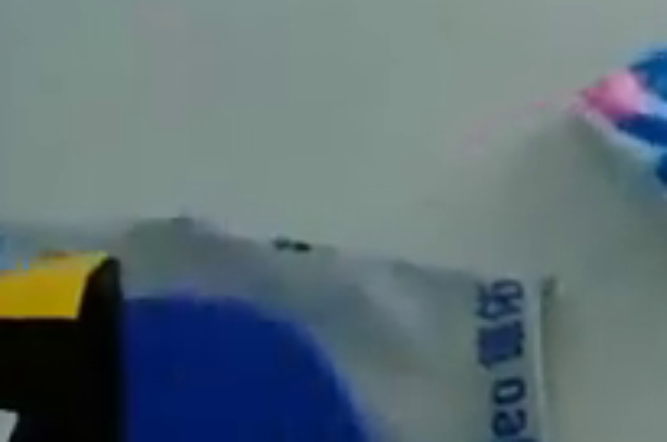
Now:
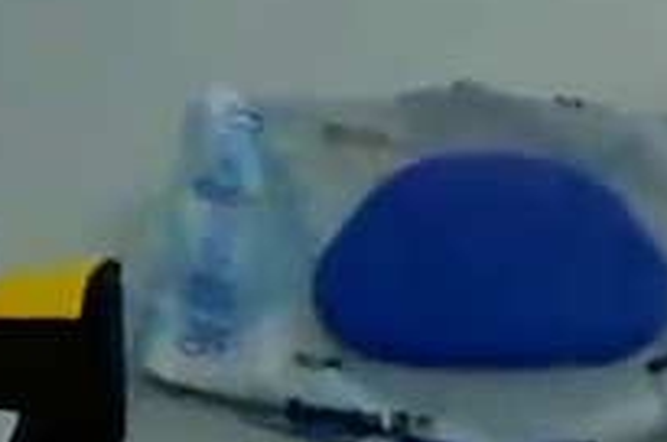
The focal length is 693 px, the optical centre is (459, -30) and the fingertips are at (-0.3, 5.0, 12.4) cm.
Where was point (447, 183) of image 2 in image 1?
[150, 328]
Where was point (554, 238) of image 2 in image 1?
[244, 401]
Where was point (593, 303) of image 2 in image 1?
out of view
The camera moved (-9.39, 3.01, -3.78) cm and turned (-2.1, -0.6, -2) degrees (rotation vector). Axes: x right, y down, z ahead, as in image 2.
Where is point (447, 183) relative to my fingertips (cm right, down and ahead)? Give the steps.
Same point in image 1: (150, 328)
Lens distortion: too large to triangulate
Depth: about 22.2 cm
Right of the camera: about -0.4 cm
Down from the camera: about 7.1 cm
Offset = (right, down, depth) - fingertips = (-0.4, 7.1, 22.2) - (-0.3, 5.0, 12.4) = (-0.1, 2.1, 9.8) cm
Between the fingers? no
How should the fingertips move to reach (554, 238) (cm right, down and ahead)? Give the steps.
Same point in image 1: (244, 401)
Lens distortion: too large to triangulate
Depth: about 20.7 cm
Right of the camera: about 3.0 cm
Down from the camera: about 8.5 cm
Offset = (right, down, depth) - fingertips = (3.0, 8.5, 20.7) - (-0.3, 5.0, 12.4) = (3.3, 3.5, 8.3) cm
Between the fingers? no
